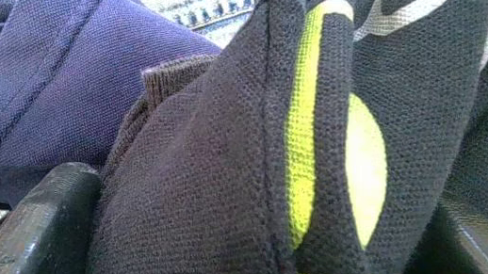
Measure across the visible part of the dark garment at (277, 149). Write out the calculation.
Physical size ≈ 7.4 cm
Opposite edges: (123, 123), (445, 179)
Size in pixels = √((445 − 123)² + (179 − 123)²) = 327 px
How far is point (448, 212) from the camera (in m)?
0.069
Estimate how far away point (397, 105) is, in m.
0.065
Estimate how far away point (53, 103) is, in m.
0.113
